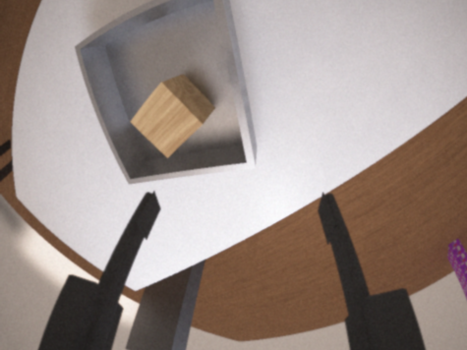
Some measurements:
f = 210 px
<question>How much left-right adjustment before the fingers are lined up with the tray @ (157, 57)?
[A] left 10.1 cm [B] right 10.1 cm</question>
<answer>[A]</answer>
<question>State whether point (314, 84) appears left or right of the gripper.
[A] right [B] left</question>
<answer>[A]</answer>
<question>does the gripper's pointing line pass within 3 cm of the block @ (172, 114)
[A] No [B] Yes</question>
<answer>[A]</answer>
